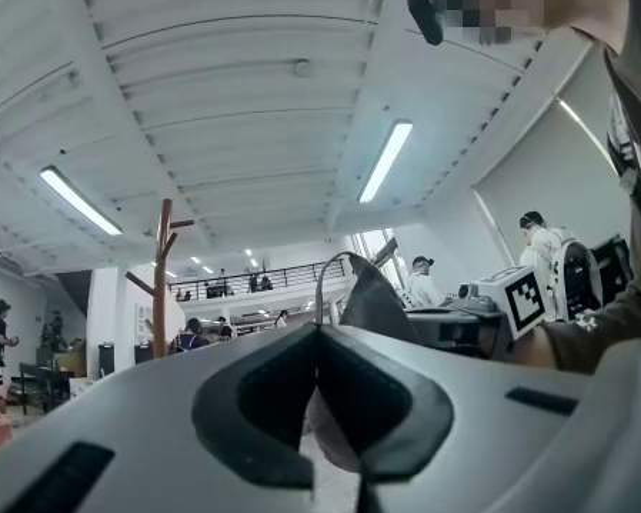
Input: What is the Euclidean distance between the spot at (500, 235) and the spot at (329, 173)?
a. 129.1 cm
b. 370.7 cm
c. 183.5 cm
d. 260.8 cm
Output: d
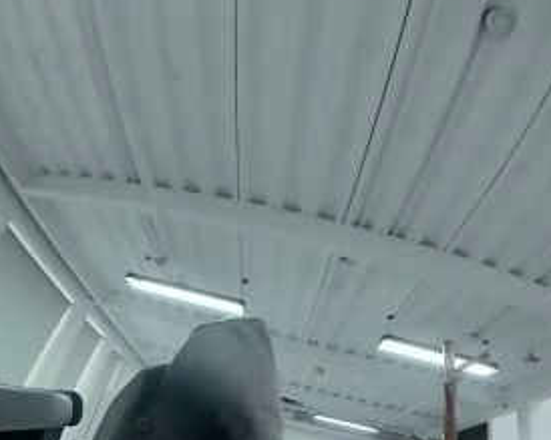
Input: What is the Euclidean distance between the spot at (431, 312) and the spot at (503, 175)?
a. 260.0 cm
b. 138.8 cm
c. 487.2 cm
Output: b
